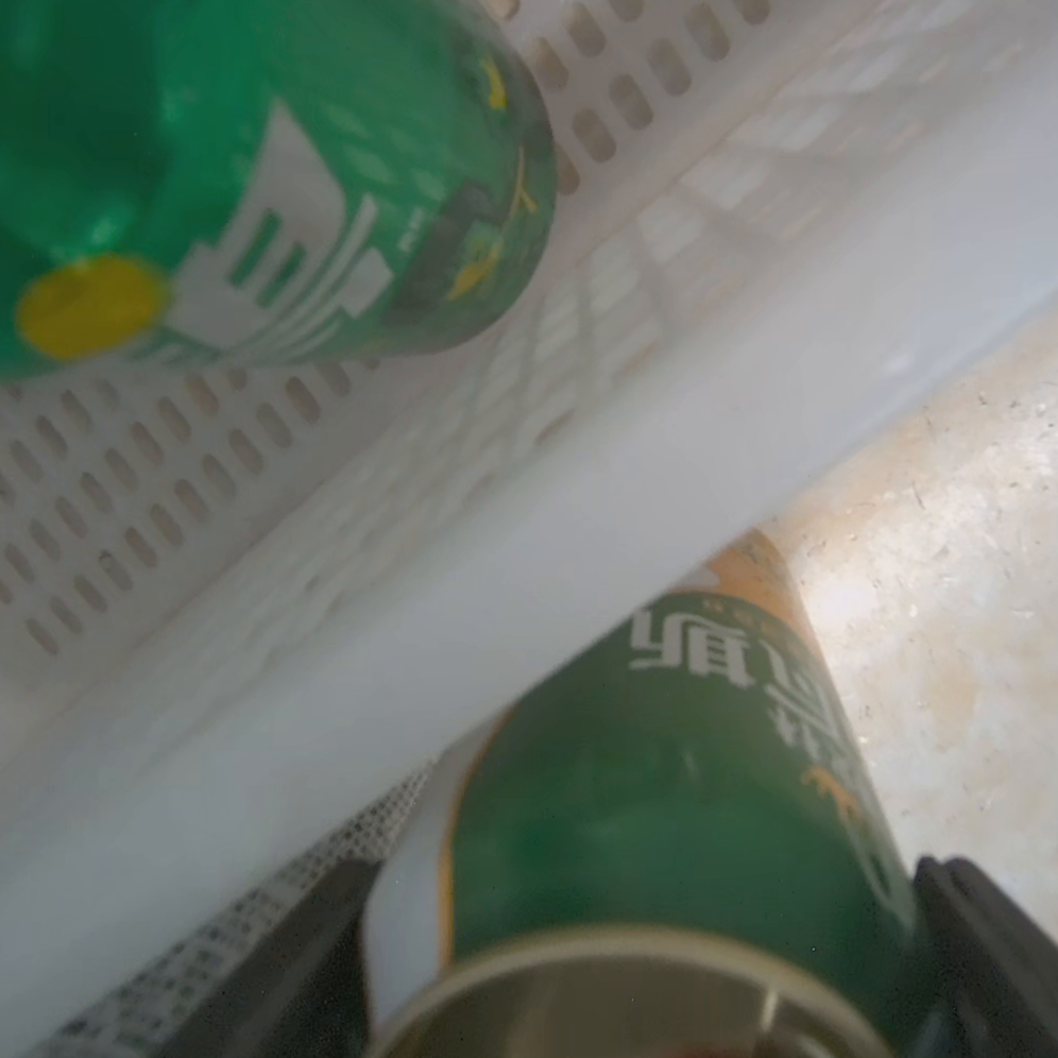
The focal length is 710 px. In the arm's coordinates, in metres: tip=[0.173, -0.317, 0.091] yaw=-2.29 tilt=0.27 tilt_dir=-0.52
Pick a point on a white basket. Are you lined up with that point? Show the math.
White basket: at (10, 664)
Going straight down, the gripper lands at: (644, 619)
Offset right in the image ~ -0.162 m
Offset up in the image ~ -0.015 m
Image right, in the arm's axes = (cos(yaw), sin(yaw)) = (cos(-2.29), sin(-2.29)) = (-0.659, -0.752)
Image up, in the arm's axes = (-sin(yaw), cos(yaw)) = (0.752, -0.659)
Move = offset right * image right + offset up * image up = -0.162 * (-0.659, -0.752) + (-0.015) * (0.752, -0.659) = (0.095, 0.132) m
Target = tip + move = (0.173, -0.317) + (0.095, 0.132) = (0.268, -0.185) m
Distance to move = sqrt(0.095**2 + 0.132**2) = 0.163 m
Lined up (within 0.02 m)? 0.163 >= 0.02, so no
